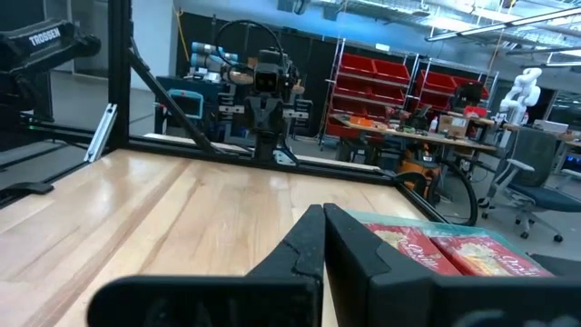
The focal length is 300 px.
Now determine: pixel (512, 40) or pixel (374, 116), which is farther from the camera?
pixel (512, 40)
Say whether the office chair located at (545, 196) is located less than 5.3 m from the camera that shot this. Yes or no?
yes
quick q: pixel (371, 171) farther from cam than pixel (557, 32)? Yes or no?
no
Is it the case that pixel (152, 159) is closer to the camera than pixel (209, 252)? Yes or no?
no
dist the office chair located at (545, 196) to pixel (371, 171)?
roughly 2.93 m
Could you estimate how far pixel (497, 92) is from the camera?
roughly 4.70 m
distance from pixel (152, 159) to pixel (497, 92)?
roughly 5.55 m
